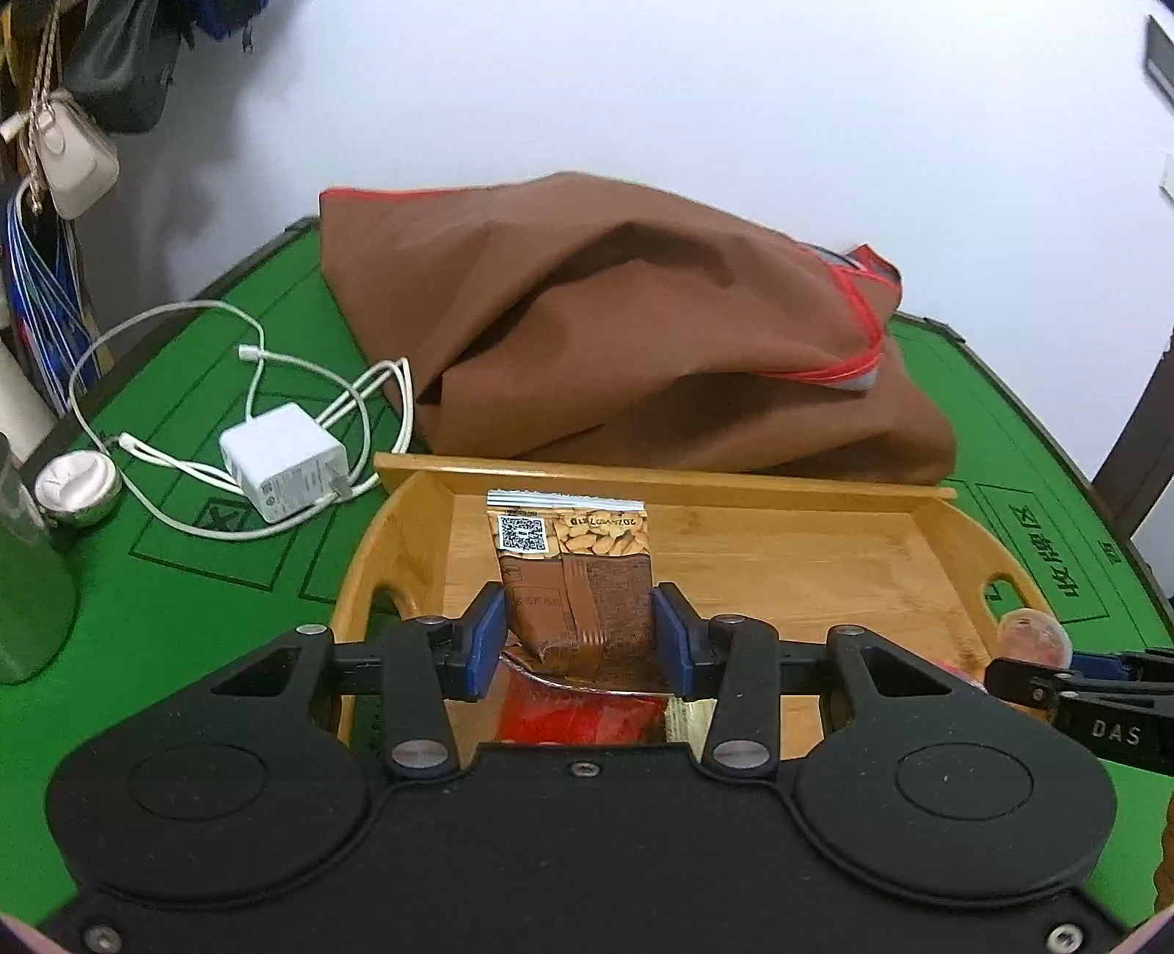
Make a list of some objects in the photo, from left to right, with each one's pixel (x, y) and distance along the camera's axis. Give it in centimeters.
- white power adapter: [284, 461], 25.0 cm
- red snack packet: [533, 712], 16.6 cm
- brown fabric bag: [563, 317], 26.7 cm
- wooden tray: [805, 558], 28.2 cm

